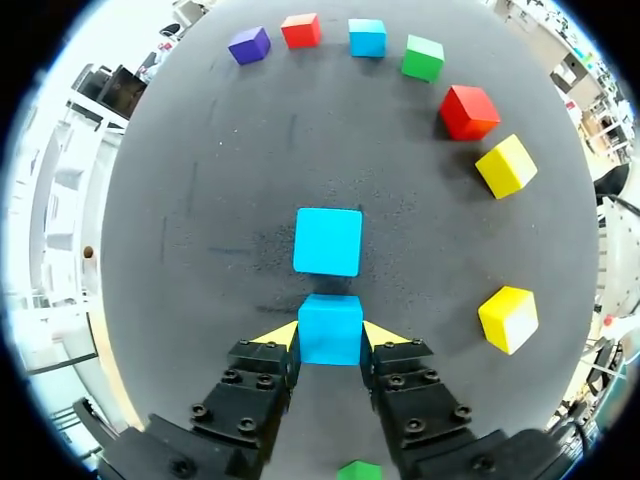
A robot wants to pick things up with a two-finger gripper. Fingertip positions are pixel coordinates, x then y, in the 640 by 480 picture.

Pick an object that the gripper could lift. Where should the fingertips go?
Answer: [[287, 240], [378, 248]]

